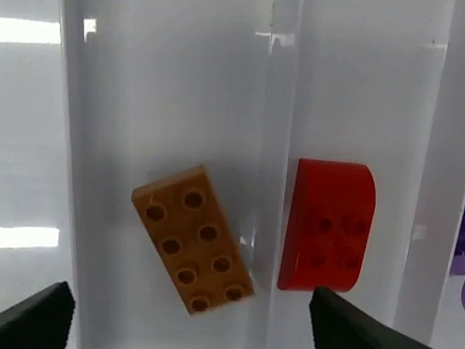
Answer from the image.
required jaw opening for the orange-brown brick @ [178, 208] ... 1 in
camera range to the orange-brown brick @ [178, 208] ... 7 in
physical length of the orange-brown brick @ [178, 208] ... 2 in
